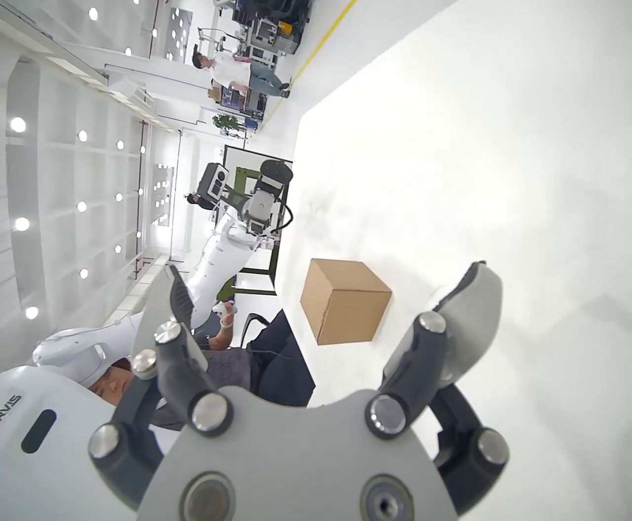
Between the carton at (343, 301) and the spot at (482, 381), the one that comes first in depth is the spot at (482, 381).
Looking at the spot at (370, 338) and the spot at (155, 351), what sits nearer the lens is the spot at (155, 351).
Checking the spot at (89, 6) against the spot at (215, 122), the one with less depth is the spot at (89, 6).
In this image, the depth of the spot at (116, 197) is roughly 578.2 cm.
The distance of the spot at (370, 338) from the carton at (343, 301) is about 8.5 cm.
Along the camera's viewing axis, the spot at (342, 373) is 38.1 cm out.
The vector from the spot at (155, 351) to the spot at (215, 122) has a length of 689.3 cm.
